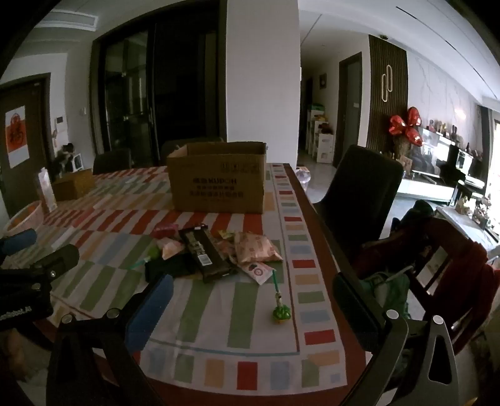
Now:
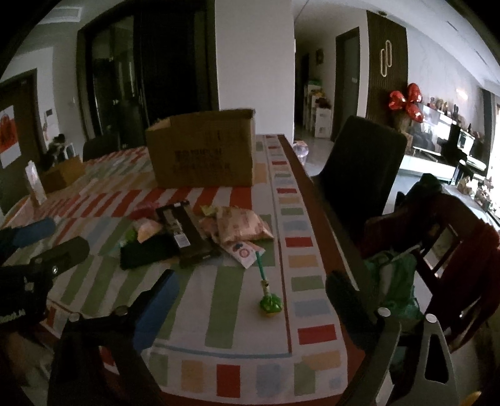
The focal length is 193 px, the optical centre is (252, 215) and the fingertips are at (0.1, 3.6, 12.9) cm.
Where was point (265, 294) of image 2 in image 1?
[278, 305]
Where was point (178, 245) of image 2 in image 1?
[201, 264]
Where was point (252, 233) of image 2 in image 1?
[265, 255]
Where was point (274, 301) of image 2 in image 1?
[285, 310]
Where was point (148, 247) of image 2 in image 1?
[170, 263]
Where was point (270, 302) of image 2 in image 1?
[282, 311]
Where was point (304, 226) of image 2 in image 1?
[308, 250]
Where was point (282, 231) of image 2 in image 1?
[289, 254]
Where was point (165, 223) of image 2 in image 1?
[188, 243]
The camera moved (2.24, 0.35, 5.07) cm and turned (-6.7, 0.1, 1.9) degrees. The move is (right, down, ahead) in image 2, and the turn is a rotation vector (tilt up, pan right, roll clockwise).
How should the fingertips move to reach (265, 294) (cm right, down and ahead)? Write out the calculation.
Match in image 1: (278, 305)
Lens distortion: too large to triangulate
Depth by eye ≈ 19.2 cm
Right of the camera ≈ 1.3 cm
Down from the camera ≈ 8.4 cm
Offset = (right, down, depth) − fingertips = (1.3, 8.4, 19.2) − (0.1, 3.6, 12.9) = (1.2, 4.8, 6.3) cm
Between the fingers? no
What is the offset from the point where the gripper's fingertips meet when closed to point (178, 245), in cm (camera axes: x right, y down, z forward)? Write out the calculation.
Match in image 1: (201, 264)
Lens distortion: too large to triangulate
Depth by eye ≈ 25.0 cm
Right of the camera ≈ -10.3 cm
Down from the camera ≈ 4.2 cm
Offset = (right, down, depth) − fingertips = (-10.3, 4.2, 25.0) − (0.1, 3.6, 12.9) = (-10.4, 0.6, 12.1) cm
Between the fingers? no
